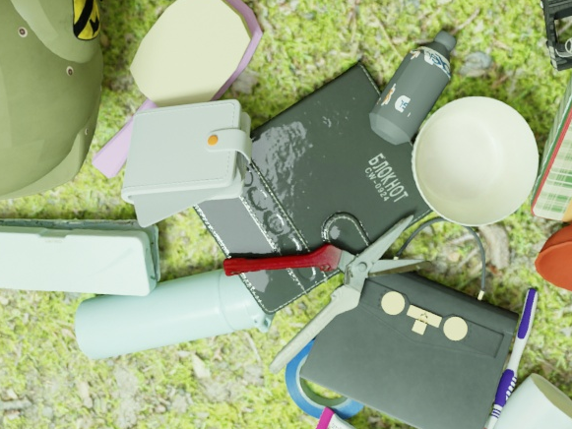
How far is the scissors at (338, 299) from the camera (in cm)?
84.7
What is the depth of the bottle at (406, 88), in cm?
82.6
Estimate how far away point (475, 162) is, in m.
0.795
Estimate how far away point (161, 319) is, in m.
0.891
